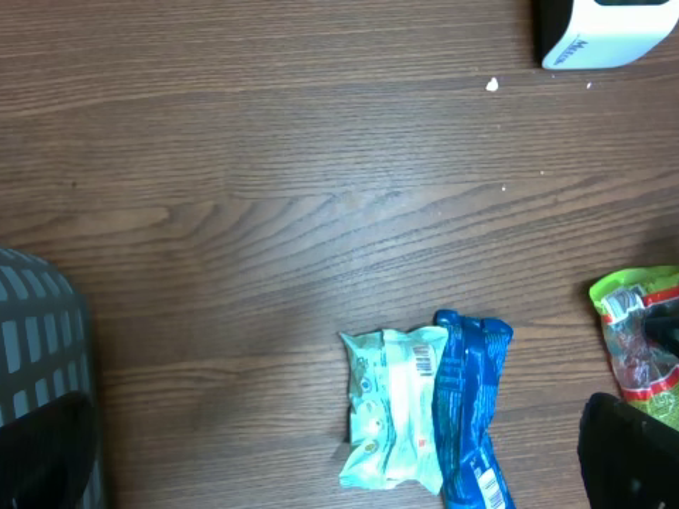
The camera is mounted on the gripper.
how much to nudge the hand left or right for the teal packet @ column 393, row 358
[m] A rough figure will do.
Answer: From here, 0.05 metres right.
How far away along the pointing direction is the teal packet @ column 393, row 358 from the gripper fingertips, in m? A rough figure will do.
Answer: Approx. 0.21 metres.
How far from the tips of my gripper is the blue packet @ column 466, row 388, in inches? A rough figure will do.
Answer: I estimate 11 inches.
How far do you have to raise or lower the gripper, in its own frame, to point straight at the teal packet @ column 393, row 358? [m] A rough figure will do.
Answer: Go 0.15 metres down.
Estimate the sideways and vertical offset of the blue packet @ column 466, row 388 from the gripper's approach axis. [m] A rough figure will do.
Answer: Go 0.10 metres right and 0.18 metres down.
